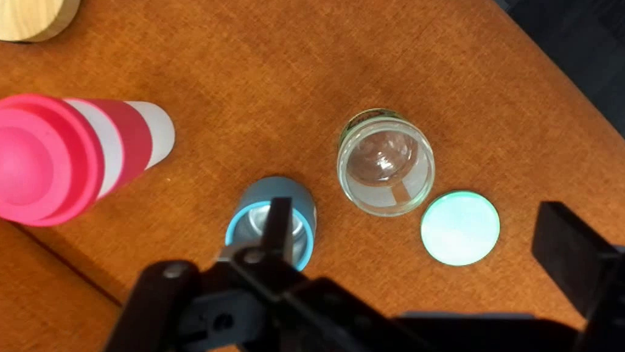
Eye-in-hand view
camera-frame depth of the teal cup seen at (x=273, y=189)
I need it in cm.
roughly 44.7 centimetres
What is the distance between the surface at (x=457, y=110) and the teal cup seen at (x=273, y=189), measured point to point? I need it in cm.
roughly 21.1 centimetres
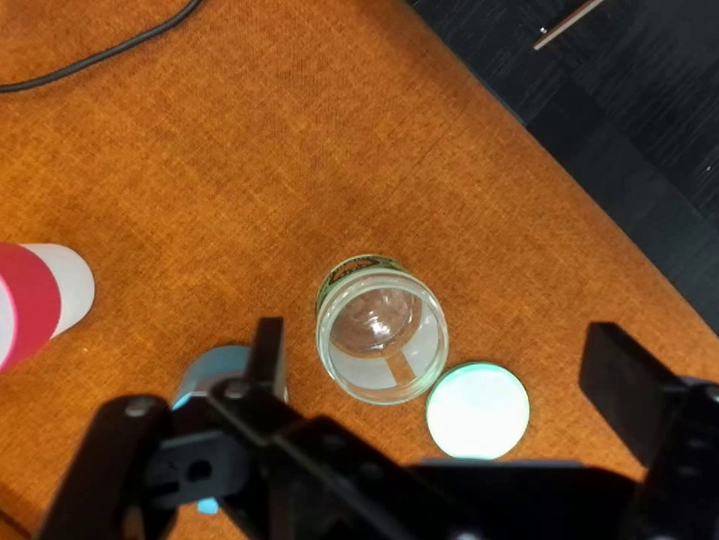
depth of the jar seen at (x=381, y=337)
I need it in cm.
roughly 37.8 centimetres
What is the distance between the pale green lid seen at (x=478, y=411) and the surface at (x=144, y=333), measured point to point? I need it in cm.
roughly 28.1 centimetres
